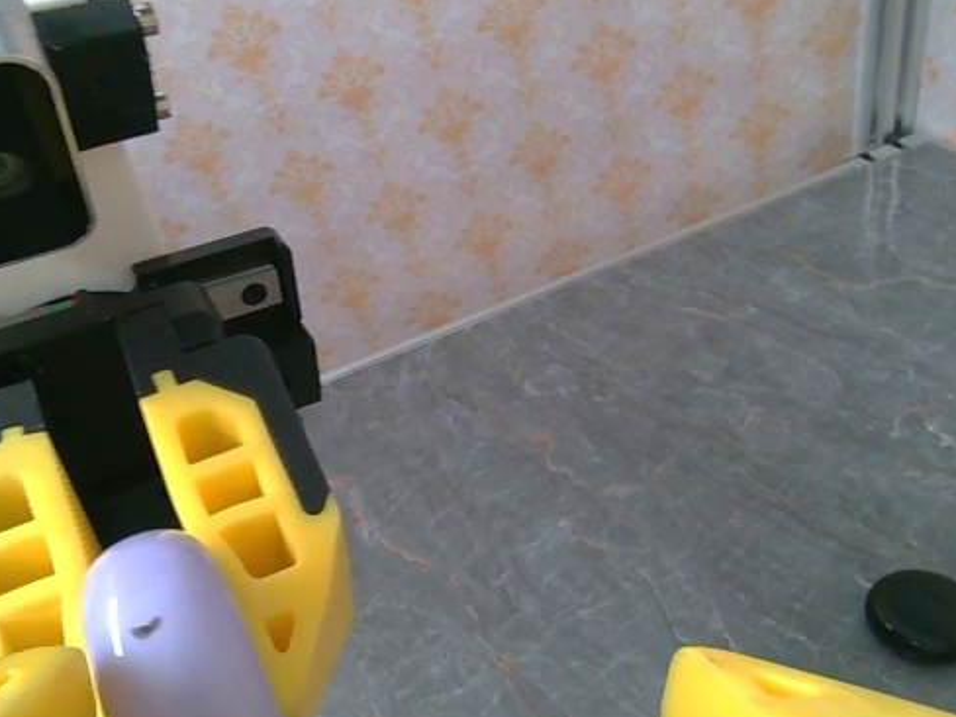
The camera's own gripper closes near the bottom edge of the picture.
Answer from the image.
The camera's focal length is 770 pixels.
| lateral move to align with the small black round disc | right: 270 millimeters |
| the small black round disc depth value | 374 millimeters |
